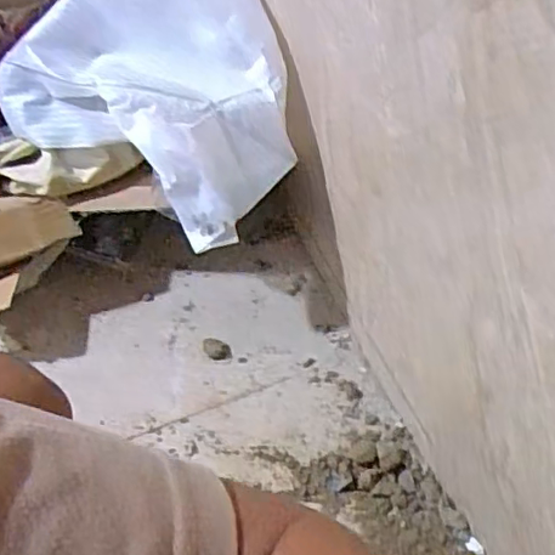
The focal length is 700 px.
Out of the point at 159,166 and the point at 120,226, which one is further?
the point at 120,226

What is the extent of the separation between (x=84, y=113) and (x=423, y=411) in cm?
51.5

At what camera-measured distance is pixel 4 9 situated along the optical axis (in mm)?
875

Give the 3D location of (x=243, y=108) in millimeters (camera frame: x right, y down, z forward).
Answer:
(-38, -187, 784)

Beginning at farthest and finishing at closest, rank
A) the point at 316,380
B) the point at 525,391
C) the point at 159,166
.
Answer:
the point at 316,380
the point at 159,166
the point at 525,391

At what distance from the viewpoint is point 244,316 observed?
0.908 metres

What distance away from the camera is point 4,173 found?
877 mm

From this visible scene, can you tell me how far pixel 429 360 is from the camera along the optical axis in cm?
77.5

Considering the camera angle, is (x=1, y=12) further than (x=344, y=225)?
Yes

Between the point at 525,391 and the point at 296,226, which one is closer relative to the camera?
the point at 525,391

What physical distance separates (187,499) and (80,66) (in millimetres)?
676

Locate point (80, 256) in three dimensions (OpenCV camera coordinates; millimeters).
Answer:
(-255, -27, 911)

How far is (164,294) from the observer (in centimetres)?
92.5

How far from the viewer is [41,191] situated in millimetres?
847

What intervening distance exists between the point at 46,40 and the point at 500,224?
535mm

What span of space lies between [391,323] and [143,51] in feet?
1.371

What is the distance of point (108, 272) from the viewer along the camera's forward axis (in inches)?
36.26

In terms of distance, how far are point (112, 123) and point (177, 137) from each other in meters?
0.082

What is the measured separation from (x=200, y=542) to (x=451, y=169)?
0.510 meters

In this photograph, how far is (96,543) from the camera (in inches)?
7.19

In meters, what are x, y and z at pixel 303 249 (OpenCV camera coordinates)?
(0.035, -0.038, 0.959)

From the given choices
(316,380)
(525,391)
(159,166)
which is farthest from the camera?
(316,380)

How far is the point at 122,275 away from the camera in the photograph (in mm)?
923
